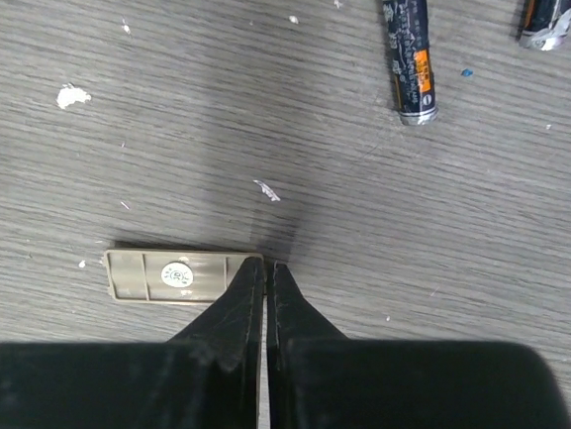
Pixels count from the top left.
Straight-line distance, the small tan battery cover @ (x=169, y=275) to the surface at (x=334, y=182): 2.7 inches.
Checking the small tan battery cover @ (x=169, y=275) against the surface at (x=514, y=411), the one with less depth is the surface at (x=514, y=411).
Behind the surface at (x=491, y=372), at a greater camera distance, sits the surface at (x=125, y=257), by 4.6 inches.
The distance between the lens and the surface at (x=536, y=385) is 1.3 inches.
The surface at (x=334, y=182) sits 5.4 inches from the camera.
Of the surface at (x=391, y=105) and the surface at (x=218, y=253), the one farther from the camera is the surface at (x=218, y=253).
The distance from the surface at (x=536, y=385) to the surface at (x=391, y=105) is 4.0 inches.
